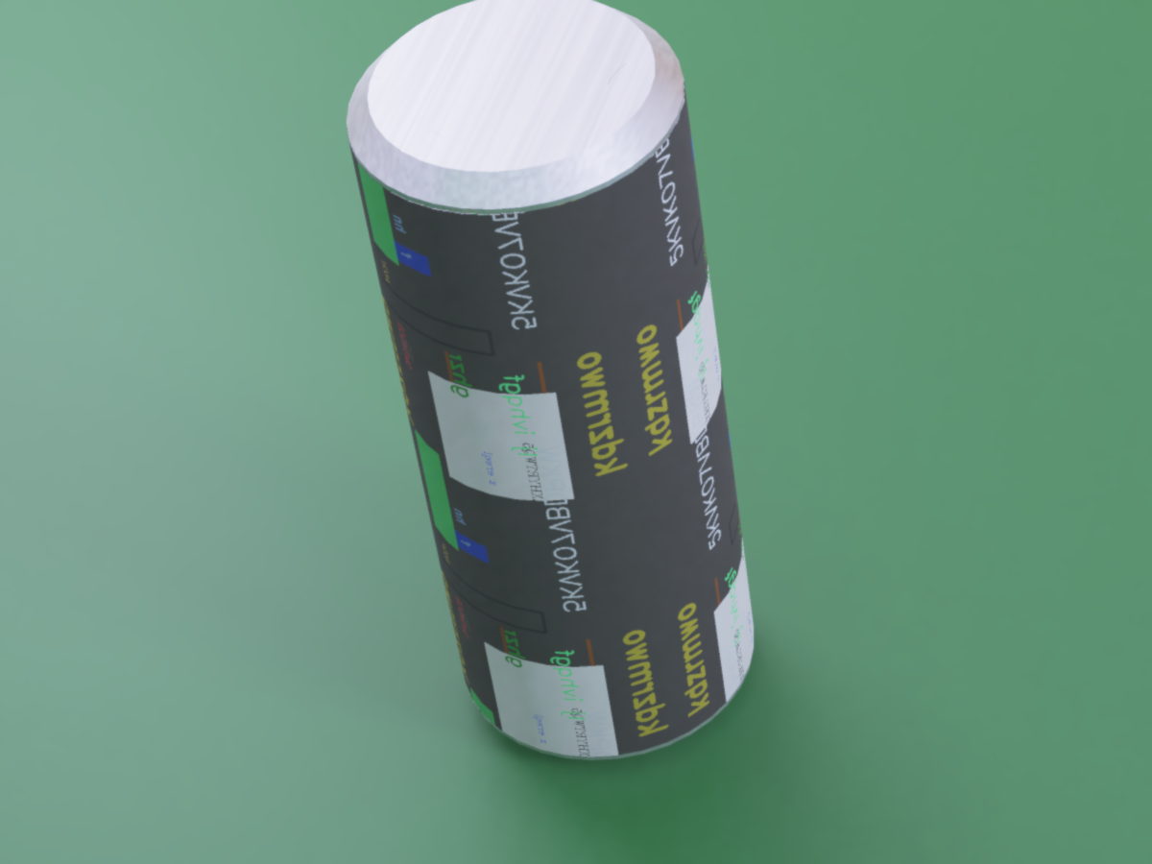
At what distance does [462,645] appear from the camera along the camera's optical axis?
59.2 cm

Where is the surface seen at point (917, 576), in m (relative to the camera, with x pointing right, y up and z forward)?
(0.063, -0.027, 0.618)

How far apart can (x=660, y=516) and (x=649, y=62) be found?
80 millimetres

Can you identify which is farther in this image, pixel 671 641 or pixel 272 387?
pixel 272 387

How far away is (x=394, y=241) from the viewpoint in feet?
1.708

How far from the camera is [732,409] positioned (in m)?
0.657

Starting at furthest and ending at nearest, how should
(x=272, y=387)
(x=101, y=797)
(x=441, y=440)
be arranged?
(x=272, y=387)
(x=101, y=797)
(x=441, y=440)

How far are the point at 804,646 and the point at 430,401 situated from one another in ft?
0.337

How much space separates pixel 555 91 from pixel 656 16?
0.791 feet

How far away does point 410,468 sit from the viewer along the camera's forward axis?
65.6 centimetres

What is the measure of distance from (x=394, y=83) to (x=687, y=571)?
3.98 inches

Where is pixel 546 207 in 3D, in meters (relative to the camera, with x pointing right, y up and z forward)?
(-0.004, 0.034, 0.505)

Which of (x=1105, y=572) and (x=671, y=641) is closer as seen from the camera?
(x=671, y=641)

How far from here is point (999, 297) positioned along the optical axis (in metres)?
0.671

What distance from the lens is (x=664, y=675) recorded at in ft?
1.899

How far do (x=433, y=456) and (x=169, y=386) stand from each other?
0.465ft

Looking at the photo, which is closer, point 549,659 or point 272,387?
point 549,659

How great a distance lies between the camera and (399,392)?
26.49 inches

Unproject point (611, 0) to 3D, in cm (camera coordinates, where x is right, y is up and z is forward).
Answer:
(0.8, 9.8, 76.0)

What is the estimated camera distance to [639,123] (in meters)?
0.511

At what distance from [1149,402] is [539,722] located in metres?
0.141

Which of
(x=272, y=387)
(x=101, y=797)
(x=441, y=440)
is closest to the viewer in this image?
(x=441, y=440)

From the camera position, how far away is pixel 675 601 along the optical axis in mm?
569
